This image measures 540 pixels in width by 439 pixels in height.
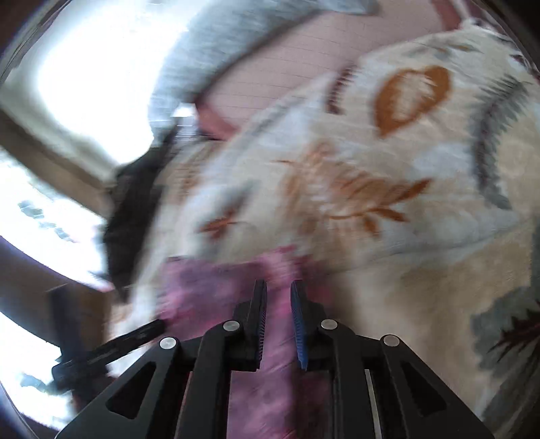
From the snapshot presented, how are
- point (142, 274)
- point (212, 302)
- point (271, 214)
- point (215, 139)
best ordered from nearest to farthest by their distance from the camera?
1. point (212, 302)
2. point (271, 214)
3. point (142, 274)
4. point (215, 139)

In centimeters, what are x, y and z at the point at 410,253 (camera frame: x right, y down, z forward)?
(9.3, 1.4, 11.8)

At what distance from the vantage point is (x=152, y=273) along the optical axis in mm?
396

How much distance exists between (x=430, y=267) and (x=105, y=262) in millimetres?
664

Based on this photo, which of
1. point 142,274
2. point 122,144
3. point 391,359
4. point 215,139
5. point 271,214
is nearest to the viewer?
point 391,359

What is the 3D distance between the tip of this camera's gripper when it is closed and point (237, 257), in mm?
132

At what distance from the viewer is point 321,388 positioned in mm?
105

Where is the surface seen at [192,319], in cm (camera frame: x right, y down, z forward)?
(-8.3, 9.0, 18.8)

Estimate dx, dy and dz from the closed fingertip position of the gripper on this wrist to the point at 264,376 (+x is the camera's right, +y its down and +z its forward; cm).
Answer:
(-0.7, 6.3, -1.1)

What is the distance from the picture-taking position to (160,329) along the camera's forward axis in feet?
0.65

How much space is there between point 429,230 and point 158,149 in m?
0.70

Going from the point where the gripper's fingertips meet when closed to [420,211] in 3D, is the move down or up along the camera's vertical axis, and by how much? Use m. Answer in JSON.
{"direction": "up", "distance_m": 0.052}

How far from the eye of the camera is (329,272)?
0.530ft

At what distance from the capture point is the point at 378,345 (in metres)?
0.07

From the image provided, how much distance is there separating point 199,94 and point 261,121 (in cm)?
19.9

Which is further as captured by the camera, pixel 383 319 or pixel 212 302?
pixel 212 302

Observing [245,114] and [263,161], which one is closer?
[263,161]

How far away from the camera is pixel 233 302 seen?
0.547 ft

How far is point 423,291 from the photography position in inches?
4.02

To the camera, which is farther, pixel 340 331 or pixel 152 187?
pixel 152 187

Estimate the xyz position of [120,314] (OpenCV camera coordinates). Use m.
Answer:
(-0.473, 0.256, 0.474)

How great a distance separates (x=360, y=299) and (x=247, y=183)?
23.3cm

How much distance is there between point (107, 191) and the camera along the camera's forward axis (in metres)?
0.91

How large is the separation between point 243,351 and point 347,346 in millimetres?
40

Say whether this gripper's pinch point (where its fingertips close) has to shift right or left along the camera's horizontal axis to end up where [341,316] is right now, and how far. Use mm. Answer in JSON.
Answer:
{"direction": "right", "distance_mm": 49}

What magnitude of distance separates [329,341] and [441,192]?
137 millimetres

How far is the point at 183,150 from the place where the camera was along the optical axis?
54.5 centimetres
